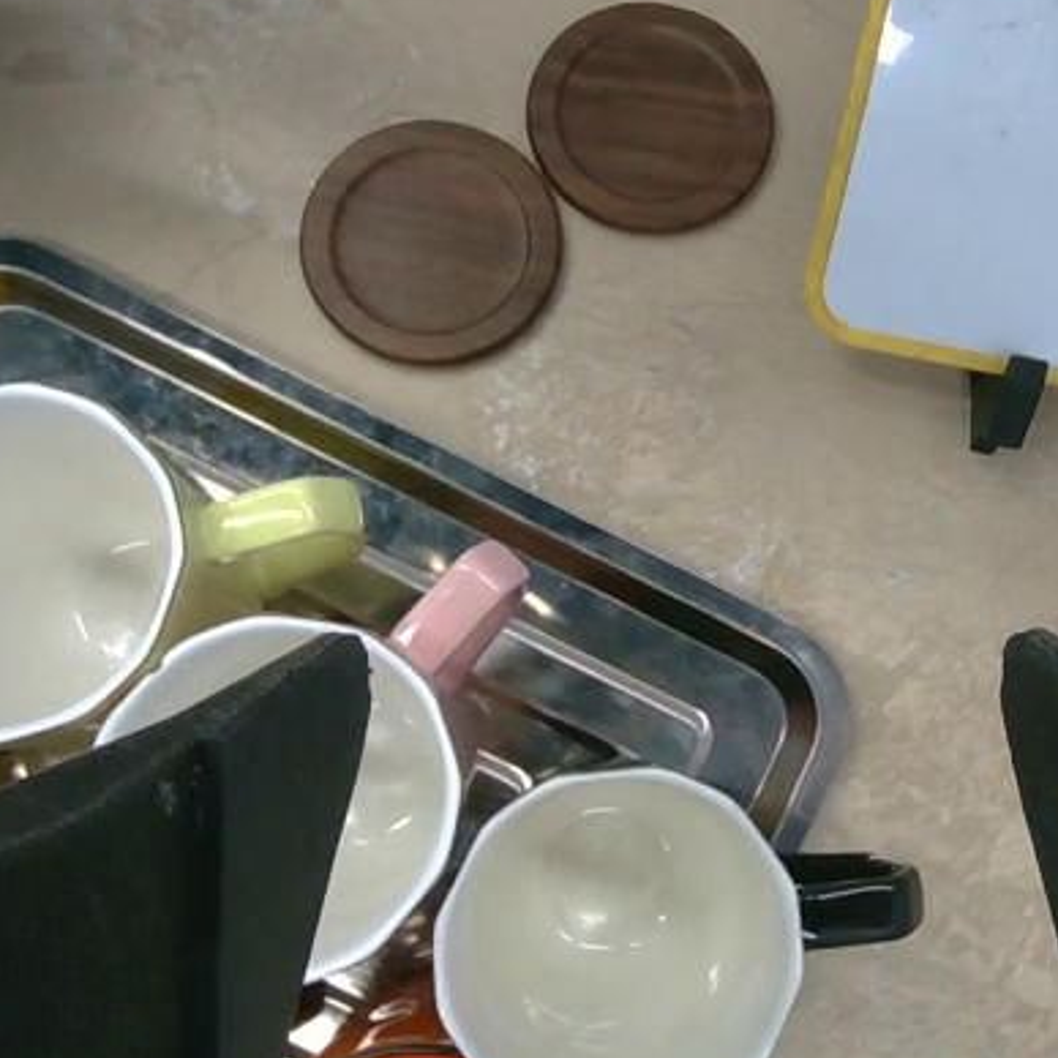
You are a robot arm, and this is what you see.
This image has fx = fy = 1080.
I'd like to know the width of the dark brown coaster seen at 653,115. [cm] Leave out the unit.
9.0

